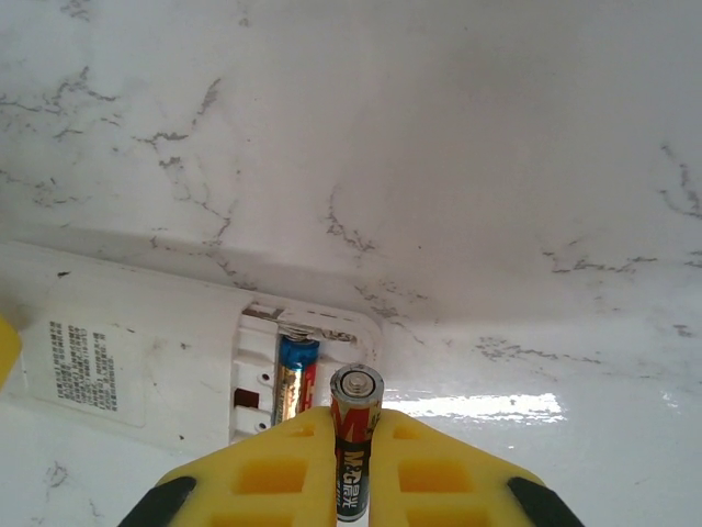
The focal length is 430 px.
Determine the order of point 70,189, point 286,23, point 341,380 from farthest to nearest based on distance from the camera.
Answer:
1. point 70,189
2. point 286,23
3. point 341,380

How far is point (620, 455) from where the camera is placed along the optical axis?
0.376 feet

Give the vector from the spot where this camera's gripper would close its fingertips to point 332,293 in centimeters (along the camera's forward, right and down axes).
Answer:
(2.7, -0.6, -2.9)

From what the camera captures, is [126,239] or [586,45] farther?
[126,239]

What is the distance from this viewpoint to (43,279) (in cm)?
11.9

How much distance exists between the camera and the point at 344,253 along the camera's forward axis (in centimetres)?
11.6

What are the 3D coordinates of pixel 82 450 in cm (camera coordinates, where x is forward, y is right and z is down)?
(15.8, -9.9, 6.8)

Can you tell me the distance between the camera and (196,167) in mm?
119

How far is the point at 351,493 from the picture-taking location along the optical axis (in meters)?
0.09

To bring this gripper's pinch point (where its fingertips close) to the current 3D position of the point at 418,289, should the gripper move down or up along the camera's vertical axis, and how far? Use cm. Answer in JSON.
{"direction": "up", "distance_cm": 3.0}

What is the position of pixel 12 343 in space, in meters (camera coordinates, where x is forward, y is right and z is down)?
(0.119, -0.094, 0.021)

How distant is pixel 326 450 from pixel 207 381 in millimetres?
55

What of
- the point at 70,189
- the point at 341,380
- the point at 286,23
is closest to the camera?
the point at 341,380

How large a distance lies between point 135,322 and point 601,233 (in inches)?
4.71

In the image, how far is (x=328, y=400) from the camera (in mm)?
119

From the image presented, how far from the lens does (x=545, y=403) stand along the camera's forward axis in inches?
4.54

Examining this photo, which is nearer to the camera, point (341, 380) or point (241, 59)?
point (341, 380)

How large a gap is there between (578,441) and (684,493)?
0.03 metres

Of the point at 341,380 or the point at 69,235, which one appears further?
the point at 69,235

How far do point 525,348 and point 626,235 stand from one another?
0.120ft

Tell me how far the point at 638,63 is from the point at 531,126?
2.4 centimetres

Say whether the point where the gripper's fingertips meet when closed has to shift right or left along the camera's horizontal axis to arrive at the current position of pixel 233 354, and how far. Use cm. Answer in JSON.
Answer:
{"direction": "left", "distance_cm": 3.1}

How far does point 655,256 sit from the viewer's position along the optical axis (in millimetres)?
100

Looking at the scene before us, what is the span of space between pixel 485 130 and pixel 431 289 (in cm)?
4.1

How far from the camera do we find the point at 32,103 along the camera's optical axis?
12.4 centimetres

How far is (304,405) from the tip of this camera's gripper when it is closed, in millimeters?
27

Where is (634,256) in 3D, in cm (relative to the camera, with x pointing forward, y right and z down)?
(10.1, 6.7, -0.3)
